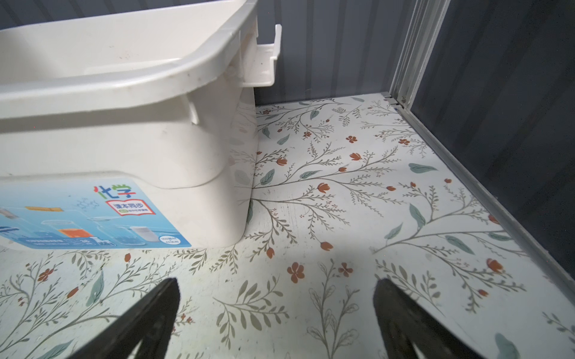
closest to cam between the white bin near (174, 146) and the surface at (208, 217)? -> The white bin near (174, 146) sits closer.
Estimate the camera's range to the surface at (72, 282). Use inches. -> Estimated at 8.0 inches.
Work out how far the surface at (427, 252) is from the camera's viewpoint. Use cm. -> Roughly 19.0 centimeters from the viewpoint.
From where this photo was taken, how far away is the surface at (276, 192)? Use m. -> I'd say 0.258 meters.
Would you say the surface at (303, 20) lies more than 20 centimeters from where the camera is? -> yes
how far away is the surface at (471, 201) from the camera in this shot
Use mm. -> 222 millimeters from the camera.
